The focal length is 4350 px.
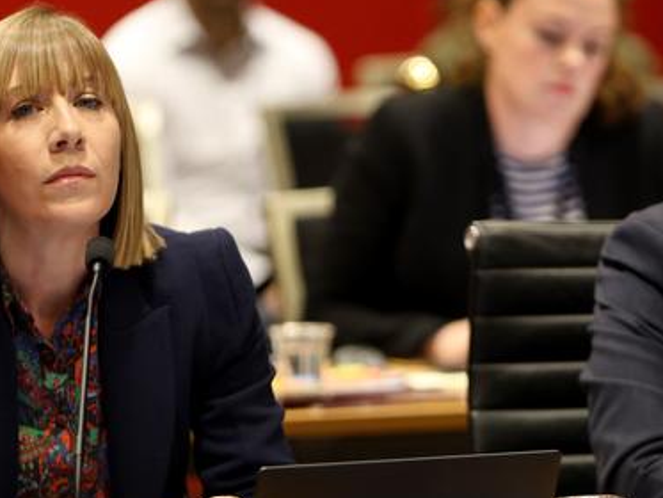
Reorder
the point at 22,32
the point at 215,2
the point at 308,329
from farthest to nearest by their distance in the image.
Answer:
the point at 215,2 → the point at 308,329 → the point at 22,32

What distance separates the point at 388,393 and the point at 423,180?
1.54m

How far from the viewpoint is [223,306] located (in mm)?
6173

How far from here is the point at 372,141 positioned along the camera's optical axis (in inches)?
403

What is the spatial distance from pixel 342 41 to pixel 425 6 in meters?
0.38

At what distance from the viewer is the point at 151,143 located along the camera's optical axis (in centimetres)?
1102

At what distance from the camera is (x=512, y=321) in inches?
284

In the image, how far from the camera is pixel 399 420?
8.34 meters

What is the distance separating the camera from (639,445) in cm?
613

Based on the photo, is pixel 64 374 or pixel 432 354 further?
pixel 432 354

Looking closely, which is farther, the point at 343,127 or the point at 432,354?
the point at 343,127

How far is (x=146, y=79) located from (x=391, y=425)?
4958mm

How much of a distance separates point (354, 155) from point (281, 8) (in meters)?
5.32

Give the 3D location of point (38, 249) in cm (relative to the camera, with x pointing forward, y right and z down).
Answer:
(601, -40, 0)

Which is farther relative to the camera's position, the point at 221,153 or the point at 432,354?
the point at 221,153

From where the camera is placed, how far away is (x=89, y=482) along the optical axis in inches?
235

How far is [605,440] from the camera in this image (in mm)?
6238

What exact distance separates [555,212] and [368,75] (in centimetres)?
392

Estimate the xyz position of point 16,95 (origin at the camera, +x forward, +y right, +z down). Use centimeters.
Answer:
(579, -42, -20)

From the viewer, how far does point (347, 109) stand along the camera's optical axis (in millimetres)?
11882

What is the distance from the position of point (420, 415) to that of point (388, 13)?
7601 millimetres

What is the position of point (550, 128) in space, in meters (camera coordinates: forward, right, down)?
(10.15, 0.51, -0.28)

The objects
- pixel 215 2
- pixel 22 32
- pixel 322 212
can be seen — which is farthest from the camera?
pixel 215 2
